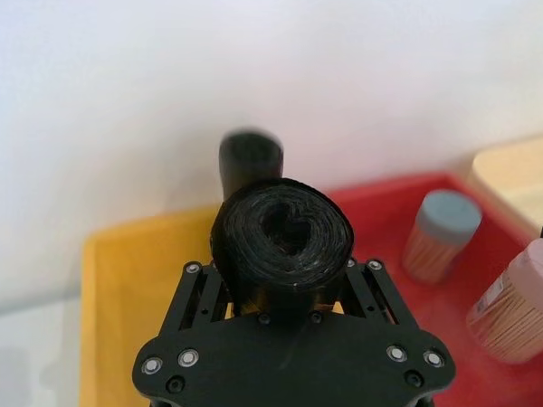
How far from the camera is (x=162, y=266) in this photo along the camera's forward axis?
35.1 centimetres

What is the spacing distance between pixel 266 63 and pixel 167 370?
22.6 centimetres

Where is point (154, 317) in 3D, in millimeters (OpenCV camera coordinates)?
(-107, 104, 323)

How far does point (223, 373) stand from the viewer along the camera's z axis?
107mm

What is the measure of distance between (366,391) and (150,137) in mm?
242

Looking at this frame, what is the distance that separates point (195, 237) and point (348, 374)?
26.0 cm

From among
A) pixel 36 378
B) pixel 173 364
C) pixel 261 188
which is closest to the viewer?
pixel 173 364

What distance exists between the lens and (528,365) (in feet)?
0.997

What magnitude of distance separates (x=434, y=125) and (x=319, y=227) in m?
0.305

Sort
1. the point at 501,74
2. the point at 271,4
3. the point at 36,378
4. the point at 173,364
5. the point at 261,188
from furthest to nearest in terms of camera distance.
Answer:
the point at 501,74 → the point at 36,378 → the point at 271,4 → the point at 261,188 → the point at 173,364

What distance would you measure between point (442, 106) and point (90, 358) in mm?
377

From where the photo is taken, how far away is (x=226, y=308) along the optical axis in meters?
0.147

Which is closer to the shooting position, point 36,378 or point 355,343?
point 355,343

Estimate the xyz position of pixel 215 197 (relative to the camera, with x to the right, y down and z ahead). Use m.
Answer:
(-0.054, -0.006, 0.347)

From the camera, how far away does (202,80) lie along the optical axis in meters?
0.264

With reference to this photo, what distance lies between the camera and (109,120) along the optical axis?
0.261m

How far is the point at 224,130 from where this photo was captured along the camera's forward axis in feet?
0.979

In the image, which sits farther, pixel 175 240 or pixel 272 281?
pixel 175 240

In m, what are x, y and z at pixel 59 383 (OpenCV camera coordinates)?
(-0.170, 0.144, 0.281)

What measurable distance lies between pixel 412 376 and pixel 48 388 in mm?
294

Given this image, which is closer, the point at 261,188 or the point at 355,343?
the point at 355,343

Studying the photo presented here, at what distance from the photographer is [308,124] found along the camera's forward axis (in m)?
0.317

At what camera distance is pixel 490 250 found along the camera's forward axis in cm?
35.1
